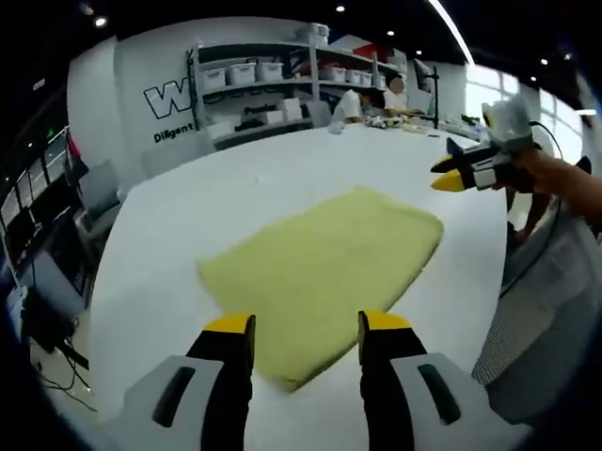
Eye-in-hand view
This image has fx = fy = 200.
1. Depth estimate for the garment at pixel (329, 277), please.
around 9.3 in
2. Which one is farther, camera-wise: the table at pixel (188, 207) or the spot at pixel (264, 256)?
the table at pixel (188, 207)
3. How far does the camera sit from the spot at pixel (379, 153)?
around 26.5 in
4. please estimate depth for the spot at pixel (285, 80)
around 75.4 in
